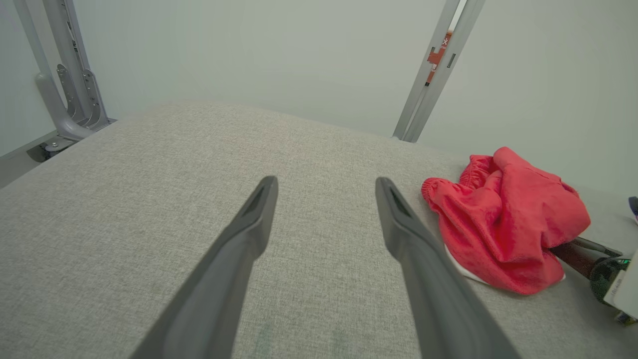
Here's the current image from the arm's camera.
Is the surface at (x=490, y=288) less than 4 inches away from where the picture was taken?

no

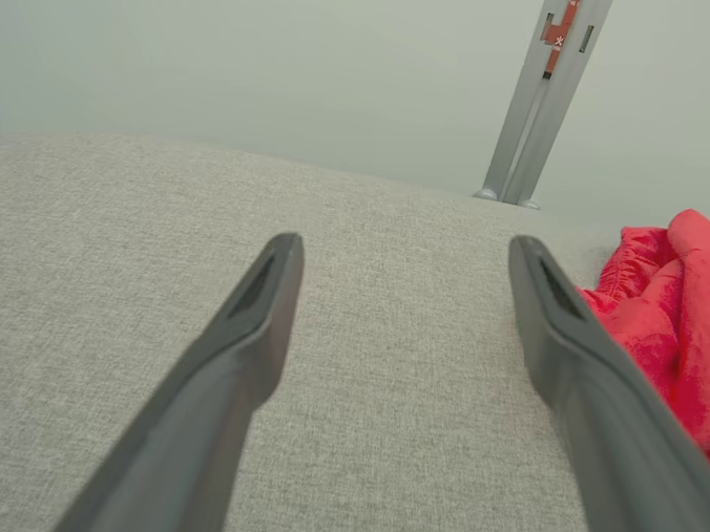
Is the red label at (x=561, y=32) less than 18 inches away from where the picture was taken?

no

